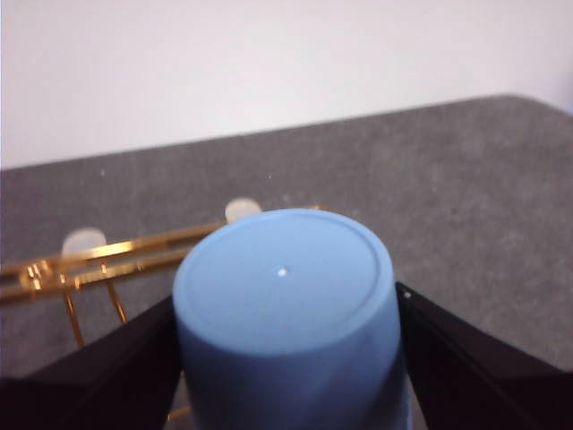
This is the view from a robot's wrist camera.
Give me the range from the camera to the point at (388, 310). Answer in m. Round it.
0.10 metres
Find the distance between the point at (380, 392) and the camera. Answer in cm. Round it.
10 centimetres
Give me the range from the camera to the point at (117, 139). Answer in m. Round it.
0.59 metres
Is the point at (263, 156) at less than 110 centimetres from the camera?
yes
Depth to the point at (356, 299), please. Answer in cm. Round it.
9 centimetres
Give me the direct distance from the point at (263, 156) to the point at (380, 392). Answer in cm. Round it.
55 centimetres
